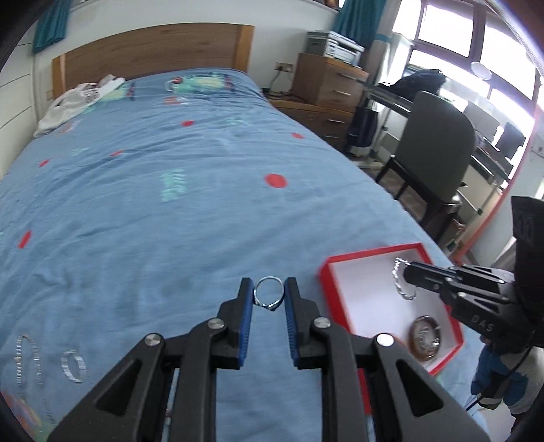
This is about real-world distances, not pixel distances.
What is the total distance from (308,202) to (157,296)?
28.9 cm

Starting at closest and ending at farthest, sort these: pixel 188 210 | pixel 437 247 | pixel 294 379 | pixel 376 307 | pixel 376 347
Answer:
pixel 376 347
pixel 294 379
pixel 376 307
pixel 188 210
pixel 437 247

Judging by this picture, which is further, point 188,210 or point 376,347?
point 188,210

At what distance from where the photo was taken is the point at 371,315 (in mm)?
241

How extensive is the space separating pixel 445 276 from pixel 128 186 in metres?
0.477

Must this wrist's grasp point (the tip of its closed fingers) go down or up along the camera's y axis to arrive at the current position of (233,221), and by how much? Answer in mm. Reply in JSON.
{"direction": "up", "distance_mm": 46}

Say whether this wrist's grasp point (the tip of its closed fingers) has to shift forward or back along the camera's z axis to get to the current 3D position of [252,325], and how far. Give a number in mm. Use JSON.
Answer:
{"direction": "forward", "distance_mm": 79}

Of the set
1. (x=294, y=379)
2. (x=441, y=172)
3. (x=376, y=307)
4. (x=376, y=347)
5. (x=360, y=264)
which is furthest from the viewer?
(x=441, y=172)

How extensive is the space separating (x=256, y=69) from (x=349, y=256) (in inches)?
67.32

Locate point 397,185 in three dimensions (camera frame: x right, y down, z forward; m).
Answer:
(1.181, -0.403, 1.630)

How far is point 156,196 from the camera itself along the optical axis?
1.048 ft

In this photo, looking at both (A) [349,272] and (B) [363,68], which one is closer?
(A) [349,272]

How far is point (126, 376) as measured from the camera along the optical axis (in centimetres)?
4.5

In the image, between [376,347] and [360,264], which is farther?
[360,264]

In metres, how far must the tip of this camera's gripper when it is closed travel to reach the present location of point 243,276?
0.127

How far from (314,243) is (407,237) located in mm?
221

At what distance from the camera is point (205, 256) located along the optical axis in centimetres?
25.9

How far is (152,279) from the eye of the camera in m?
0.220

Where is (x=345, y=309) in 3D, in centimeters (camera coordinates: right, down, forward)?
(8.5, 9.0, 20.9)

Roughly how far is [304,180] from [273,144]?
182mm

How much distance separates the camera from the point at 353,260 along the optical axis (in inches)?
10.73

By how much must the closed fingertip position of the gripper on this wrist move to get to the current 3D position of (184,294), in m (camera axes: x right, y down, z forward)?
(-0.097, 0.041, 0.087)

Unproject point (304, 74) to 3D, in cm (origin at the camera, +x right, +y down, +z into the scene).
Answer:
(29.0, -128.5, 137.0)

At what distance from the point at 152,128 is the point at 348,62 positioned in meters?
1.647

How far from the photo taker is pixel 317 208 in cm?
36.5

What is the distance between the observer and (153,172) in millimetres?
365

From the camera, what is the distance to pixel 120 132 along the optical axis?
0.484 metres
